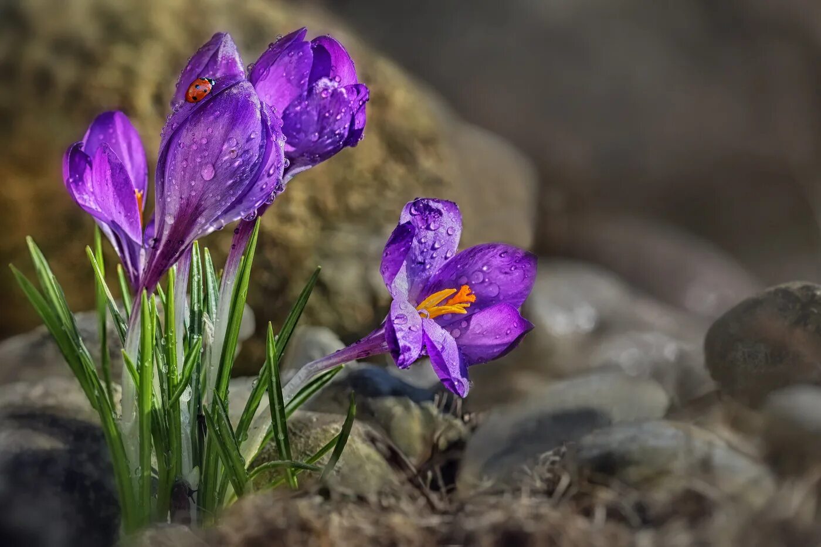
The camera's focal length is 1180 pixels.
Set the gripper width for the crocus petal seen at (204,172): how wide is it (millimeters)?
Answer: 22
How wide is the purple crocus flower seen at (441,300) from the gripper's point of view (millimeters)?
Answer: 34
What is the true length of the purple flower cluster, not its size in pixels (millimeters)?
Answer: 63
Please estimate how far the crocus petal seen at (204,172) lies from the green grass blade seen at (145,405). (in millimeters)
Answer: 54
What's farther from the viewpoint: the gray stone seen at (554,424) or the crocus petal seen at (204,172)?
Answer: gray stone
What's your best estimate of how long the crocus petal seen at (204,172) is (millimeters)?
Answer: 45
